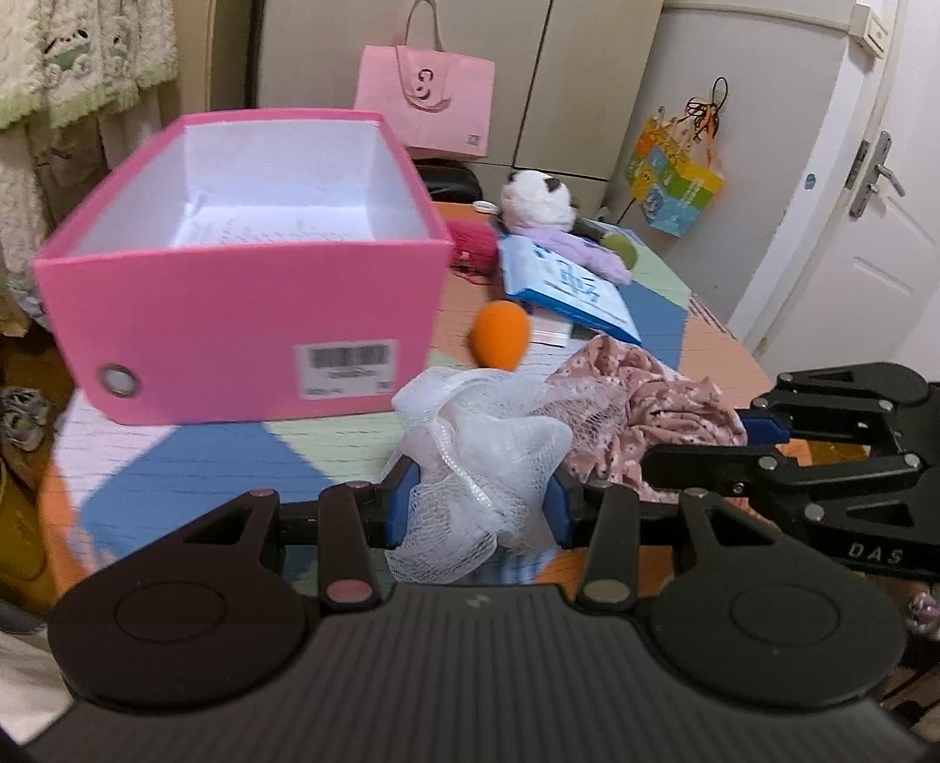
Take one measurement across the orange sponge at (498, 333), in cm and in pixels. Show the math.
Real size ≈ 4.2 cm
Endpoints: (469, 330), (531, 338)
Size in the image = √((531 - 469)² + (338 - 330)²) = 63 px
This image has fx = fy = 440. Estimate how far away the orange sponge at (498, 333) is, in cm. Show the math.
Depth = focal length × real size / size in the image = 440 × 4.2 / 63 = 29.3 cm
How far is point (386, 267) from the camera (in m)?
0.183
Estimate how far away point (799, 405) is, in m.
0.151
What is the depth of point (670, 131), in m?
0.877
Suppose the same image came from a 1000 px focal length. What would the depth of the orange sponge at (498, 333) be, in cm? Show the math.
Depth = focal length × real size / size in the image = 1000 × 4.2 / 63 = 66.7 cm
